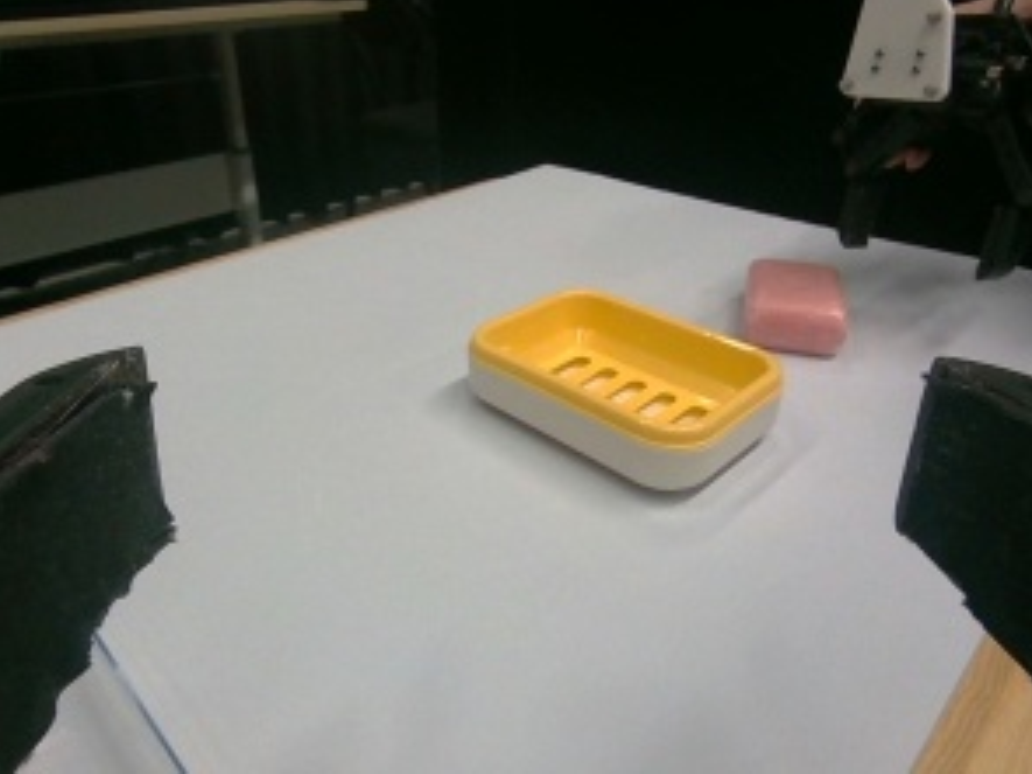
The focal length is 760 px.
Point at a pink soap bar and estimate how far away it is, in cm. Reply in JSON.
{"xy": [795, 323], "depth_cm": 41.2}
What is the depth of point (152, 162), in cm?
203.3
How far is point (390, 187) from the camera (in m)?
2.652
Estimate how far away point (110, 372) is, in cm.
8.6
